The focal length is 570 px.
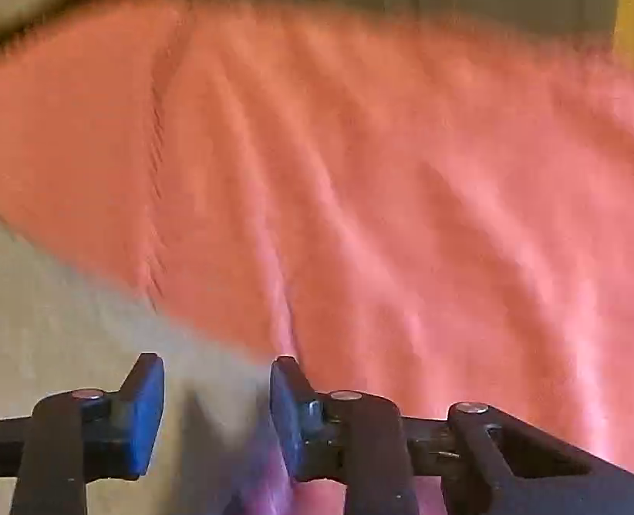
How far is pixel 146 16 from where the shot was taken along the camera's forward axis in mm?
447

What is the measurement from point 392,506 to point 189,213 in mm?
214

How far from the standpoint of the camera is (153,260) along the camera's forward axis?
0.807ft

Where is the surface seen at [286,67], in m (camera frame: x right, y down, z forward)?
(-0.017, -0.120, 0.350)

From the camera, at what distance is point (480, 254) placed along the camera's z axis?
8.60 inches

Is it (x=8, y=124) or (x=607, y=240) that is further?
(x=8, y=124)

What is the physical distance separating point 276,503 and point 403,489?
0.10 meters

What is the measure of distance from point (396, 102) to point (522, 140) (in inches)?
2.95

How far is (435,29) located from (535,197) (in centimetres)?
17.8

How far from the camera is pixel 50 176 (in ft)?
1.00

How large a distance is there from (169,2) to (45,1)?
2.829 feet

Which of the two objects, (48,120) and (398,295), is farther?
(48,120)

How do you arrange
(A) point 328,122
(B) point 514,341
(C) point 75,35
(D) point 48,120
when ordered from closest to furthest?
(B) point 514,341 < (A) point 328,122 < (D) point 48,120 < (C) point 75,35

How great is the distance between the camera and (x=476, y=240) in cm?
22.3

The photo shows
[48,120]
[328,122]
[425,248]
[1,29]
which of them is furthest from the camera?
[1,29]

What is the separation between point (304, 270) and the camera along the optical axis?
228 mm

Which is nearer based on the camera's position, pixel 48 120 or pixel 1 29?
pixel 48 120

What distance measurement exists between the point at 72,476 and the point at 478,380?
0.14m

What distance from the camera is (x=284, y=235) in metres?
0.24

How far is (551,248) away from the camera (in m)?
0.21

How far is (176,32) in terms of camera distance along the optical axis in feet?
1.36

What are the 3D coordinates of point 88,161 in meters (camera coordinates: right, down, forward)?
(-0.130, -0.055, 0.308)

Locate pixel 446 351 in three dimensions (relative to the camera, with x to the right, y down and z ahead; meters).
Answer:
(0.045, 0.032, 0.192)
